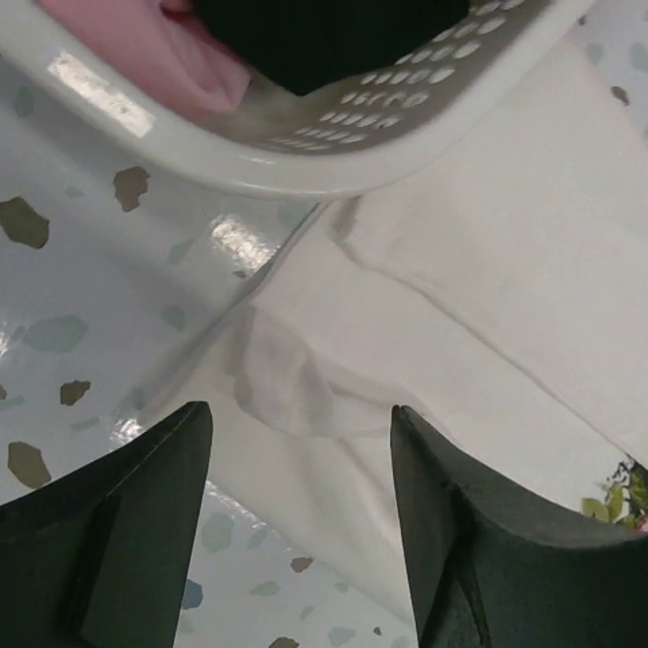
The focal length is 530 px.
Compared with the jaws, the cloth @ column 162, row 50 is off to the left.
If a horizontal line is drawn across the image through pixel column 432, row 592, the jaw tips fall above it.
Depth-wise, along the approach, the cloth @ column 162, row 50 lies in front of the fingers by 5.6 centimetres.
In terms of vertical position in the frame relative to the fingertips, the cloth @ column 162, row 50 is further up.
